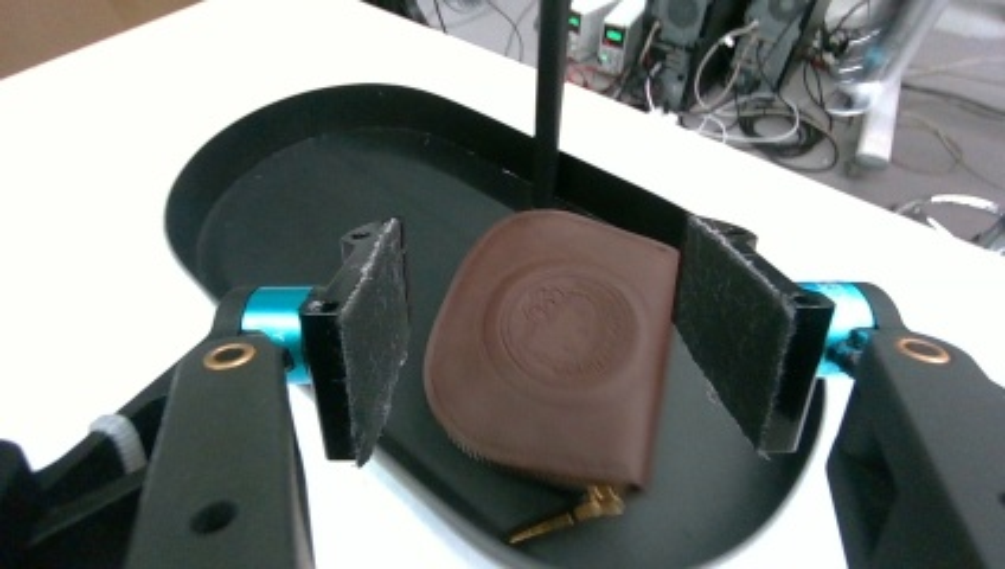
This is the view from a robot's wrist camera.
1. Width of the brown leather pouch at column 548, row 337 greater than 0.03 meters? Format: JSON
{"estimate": true}
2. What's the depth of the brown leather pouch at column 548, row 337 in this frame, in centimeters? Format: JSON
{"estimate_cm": 17.6}
